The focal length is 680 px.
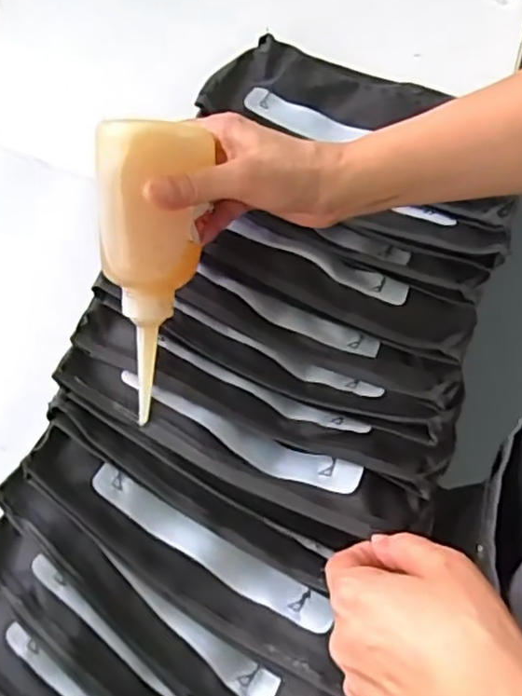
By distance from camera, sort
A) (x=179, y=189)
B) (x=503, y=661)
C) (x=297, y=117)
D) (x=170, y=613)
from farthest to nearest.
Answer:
(x=297, y=117), (x=170, y=613), (x=179, y=189), (x=503, y=661)

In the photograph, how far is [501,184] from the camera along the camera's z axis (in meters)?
0.38

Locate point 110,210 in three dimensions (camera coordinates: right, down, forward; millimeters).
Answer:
(-83, -77, 365)

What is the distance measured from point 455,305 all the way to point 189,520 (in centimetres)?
21.7

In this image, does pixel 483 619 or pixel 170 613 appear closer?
pixel 483 619

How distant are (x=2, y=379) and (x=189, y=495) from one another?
20.5 cm

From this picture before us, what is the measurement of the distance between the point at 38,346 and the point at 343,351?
25.4 cm

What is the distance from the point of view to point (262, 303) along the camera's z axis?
452 millimetres

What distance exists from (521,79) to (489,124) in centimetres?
3.0

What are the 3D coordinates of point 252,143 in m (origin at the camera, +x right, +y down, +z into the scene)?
(-0.005, -0.121, 0.386)

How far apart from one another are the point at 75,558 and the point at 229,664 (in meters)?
0.10

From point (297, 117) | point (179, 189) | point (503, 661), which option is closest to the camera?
point (503, 661)

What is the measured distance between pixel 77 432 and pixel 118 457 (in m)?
0.03

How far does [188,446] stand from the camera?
417 mm

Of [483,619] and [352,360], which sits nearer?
[483,619]

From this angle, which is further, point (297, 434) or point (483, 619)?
point (297, 434)

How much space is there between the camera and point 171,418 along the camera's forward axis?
0.42 m

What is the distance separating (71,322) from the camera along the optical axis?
1.816 ft

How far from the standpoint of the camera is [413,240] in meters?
0.47

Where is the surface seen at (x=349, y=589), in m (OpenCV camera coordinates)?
(0.040, 0.109, 0.326)

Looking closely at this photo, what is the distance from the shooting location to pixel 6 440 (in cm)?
52.7

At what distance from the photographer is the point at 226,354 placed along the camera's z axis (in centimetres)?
44.2

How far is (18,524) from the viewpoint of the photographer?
404 millimetres
